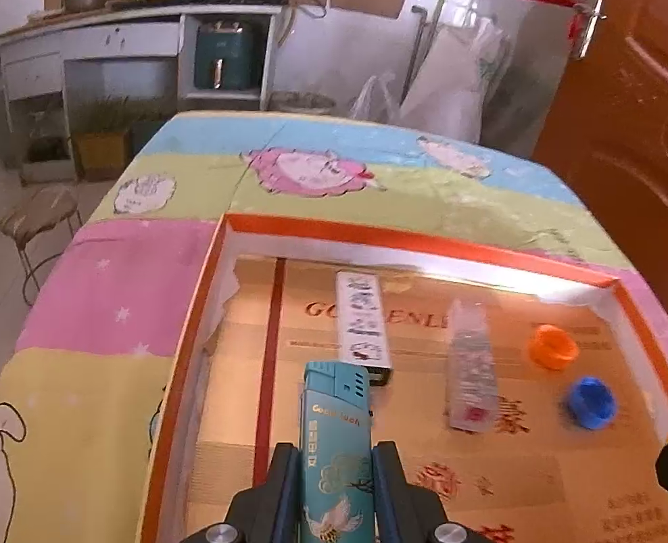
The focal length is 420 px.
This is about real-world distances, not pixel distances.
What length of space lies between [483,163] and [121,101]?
1770 millimetres

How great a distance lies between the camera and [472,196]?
40.7 centimetres

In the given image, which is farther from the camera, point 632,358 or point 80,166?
point 80,166

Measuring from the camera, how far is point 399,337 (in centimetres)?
22.9

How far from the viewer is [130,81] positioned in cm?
158.0

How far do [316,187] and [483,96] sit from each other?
1.163 m

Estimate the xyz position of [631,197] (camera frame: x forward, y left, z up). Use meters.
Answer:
(0.646, -0.566, 0.171)

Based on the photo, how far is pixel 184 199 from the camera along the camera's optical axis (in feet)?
1.045

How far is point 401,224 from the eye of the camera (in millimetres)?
333

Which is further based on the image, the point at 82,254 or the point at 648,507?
the point at 82,254

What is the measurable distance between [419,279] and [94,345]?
20.4 cm

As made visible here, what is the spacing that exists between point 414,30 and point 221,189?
1821 mm

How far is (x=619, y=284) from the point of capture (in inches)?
10.83

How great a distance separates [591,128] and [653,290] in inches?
15.42

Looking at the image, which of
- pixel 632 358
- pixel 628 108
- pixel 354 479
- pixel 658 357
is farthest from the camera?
pixel 628 108

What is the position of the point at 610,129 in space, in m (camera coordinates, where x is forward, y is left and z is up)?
(0.698, -0.568, 0.328)

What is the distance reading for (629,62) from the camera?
615 mm

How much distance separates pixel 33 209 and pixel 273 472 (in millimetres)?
1202

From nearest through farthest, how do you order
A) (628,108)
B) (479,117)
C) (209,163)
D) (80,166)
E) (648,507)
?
(648,507), (209,163), (628,108), (479,117), (80,166)

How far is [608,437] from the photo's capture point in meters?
0.192

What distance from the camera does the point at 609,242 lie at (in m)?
0.420

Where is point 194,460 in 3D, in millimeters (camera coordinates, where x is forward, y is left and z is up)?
(155, 60, -78)

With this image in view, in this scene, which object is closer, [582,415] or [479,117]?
[582,415]
